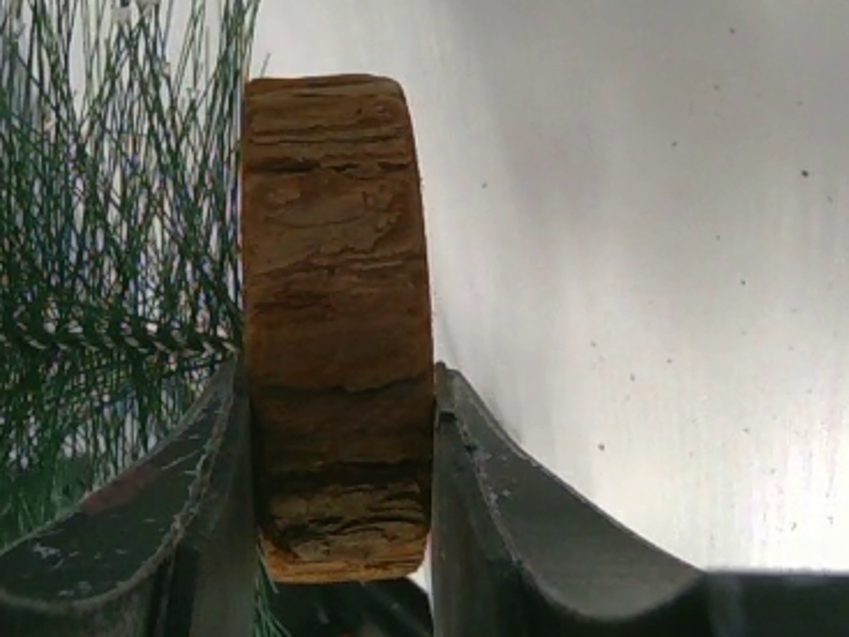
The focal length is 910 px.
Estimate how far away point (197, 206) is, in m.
0.17
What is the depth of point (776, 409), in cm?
18.3
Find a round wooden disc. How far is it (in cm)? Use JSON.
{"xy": [340, 345], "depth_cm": 12.4}
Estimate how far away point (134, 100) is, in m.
0.17
